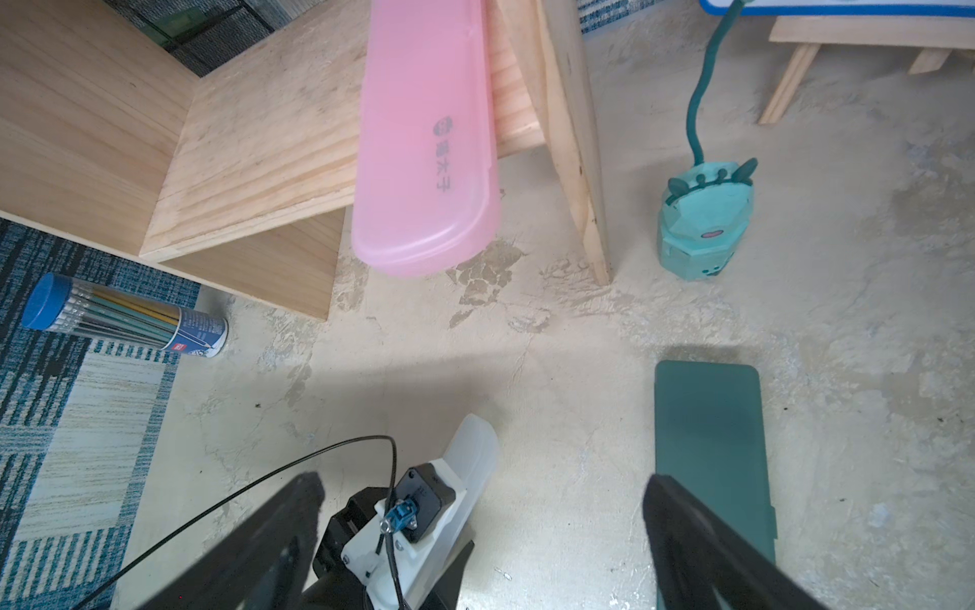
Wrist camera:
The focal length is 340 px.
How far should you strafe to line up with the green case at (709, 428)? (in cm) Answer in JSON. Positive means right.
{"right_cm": 17.1}

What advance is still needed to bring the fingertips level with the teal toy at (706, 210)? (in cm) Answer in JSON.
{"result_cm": 17.9}

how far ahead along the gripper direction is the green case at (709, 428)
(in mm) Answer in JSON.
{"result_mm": 132}

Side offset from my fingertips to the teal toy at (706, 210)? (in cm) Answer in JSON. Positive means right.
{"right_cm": 15.5}

